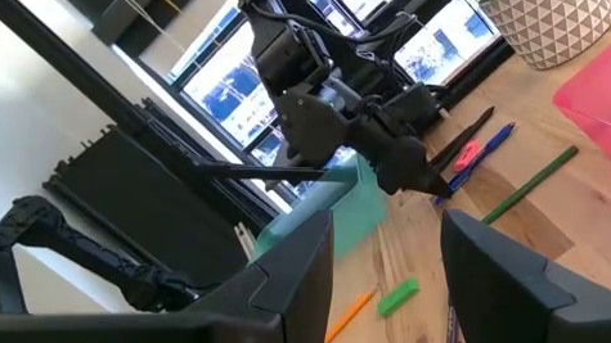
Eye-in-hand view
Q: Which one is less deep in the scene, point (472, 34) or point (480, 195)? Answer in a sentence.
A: That would be point (480, 195).
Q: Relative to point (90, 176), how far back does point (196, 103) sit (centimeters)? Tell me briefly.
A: Estimated 77.5 centimeters.
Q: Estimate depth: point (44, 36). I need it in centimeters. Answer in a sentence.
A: I'd estimate 74.7 centimeters.
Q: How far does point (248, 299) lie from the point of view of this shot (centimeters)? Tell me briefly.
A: Looks like 6.3 centimeters.
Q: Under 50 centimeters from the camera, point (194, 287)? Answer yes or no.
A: No.
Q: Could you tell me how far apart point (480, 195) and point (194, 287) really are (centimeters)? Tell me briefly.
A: Best guess: 69.2 centimeters.
